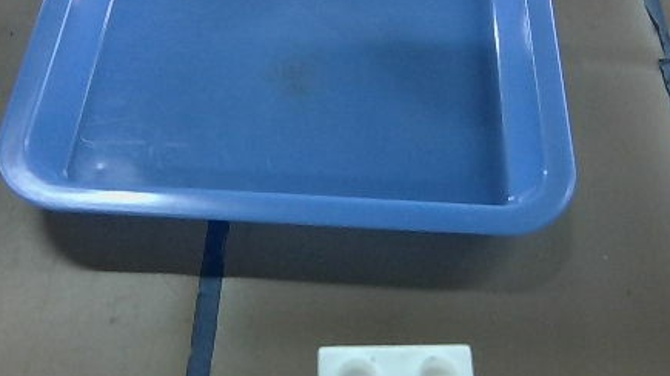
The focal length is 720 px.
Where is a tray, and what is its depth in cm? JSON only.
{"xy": [278, 202], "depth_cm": 31.3}
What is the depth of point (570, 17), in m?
0.418
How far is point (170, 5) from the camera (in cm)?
41.1
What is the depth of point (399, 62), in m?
0.395
